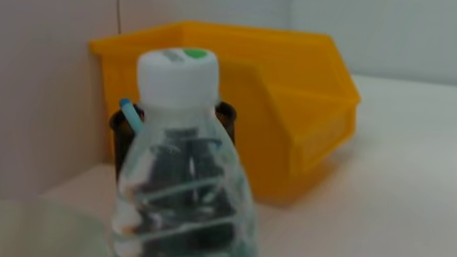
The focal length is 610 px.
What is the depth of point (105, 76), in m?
0.570
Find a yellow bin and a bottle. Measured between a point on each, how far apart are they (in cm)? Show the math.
Yellow bin: at (287, 82), depth ≈ 61.5 cm
Bottle: at (184, 226), depth ≈ 23.4 cm
Gap across the image ≈ 5.3 cm
Depth gap = 61.5 − 23.4 = 38.1 cm
Distance = √(gap across the image² + depth gap²) = √(5.3² + 38.1²) = 38.5 cm
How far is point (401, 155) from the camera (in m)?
0.611
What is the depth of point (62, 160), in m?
0.548
